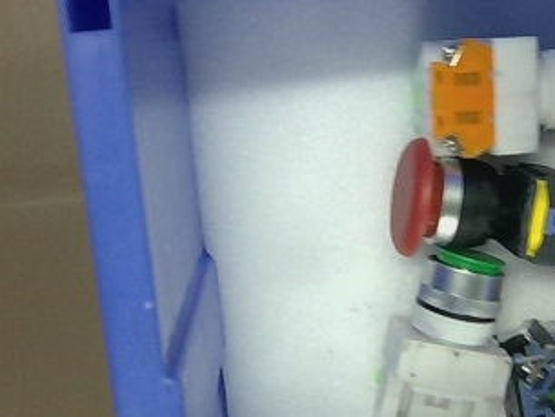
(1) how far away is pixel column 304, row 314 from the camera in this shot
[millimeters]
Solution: Somewhere near 293 millimeters.
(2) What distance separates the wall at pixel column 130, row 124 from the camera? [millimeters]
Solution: The wall at pixel column 130, row 124 sits about 180 millimeters away.
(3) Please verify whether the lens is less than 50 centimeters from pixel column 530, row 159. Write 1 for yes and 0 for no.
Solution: 1
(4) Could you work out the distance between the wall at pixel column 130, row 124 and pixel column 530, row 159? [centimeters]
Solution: It comes to 14.9 centimeters.
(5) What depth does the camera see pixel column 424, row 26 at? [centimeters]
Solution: 27.7 centimeters.
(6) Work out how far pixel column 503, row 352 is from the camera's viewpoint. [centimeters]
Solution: It's about 27.2 centimeters away.
